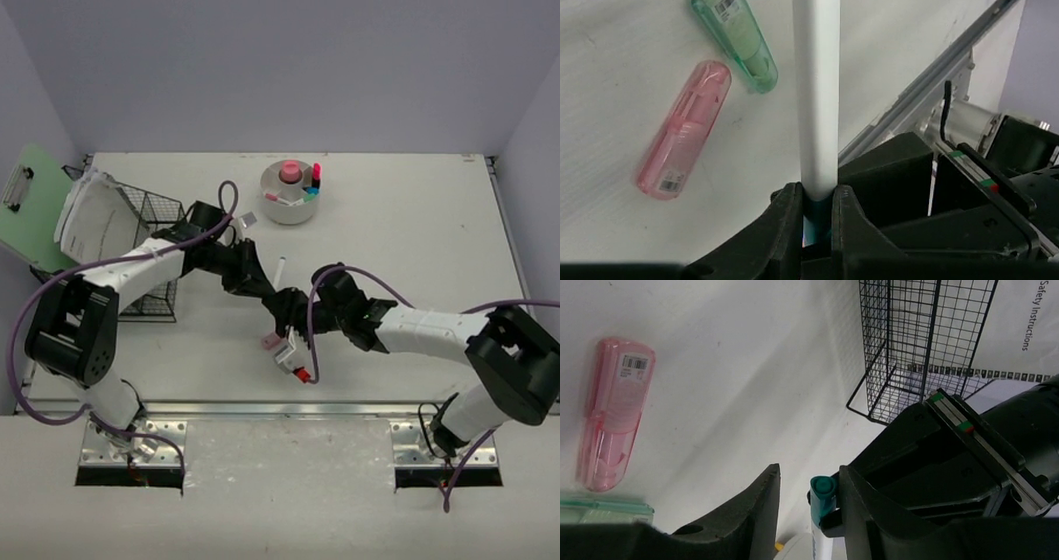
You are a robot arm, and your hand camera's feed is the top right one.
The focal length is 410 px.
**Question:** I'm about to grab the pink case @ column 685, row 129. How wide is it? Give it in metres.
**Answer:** 0.025 metres

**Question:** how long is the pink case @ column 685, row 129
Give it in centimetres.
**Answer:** Around 8.4 centimetres long.

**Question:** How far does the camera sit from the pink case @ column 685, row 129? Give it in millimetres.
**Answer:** Roughly 231 millimetres from the viewpoint.

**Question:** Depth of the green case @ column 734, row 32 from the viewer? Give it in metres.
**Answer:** Around 0.228 metres.

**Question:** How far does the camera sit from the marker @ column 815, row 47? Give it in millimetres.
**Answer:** Looks like 109 millimetres.

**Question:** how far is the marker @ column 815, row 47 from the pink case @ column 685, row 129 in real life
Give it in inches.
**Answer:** Close to 5.8 inches.

